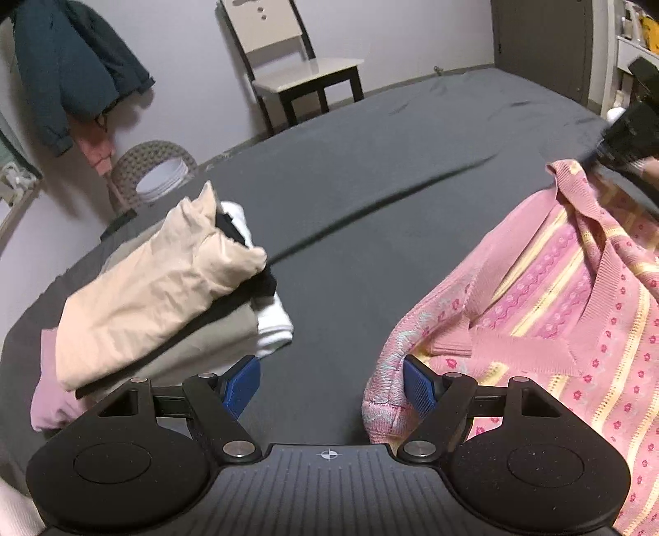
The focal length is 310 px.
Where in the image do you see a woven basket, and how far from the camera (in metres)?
[148,169], 1.297 metres

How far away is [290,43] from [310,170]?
1373 mm

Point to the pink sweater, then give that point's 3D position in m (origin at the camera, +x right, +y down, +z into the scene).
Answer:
(567,296), at (0.195, 0.013, 0.196)

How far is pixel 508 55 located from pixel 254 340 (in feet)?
9.467

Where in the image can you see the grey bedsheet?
[370,173]

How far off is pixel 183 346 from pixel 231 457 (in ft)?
0.637

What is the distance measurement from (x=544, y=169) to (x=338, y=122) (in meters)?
0.342

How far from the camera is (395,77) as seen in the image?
5.433ft

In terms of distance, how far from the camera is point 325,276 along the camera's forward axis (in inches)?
11.21

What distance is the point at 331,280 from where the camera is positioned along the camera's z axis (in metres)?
0.281

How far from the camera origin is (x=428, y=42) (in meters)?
1.559

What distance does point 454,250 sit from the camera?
268 mm

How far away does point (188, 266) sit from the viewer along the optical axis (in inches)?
8.82

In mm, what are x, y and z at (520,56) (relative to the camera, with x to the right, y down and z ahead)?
(1556, -1820, 1618)

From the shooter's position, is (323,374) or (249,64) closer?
(323,374)

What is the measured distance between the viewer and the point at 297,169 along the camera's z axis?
41.0 cm

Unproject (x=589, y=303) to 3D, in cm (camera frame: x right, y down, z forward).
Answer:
(21.8, 1.9, 18.8)

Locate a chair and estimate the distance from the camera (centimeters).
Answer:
(296, 70), 119.3 centimeters

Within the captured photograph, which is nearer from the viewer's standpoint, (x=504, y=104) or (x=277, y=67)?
(x=504, y=104)

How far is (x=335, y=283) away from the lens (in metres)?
0.278

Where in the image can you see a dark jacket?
(70, 70)
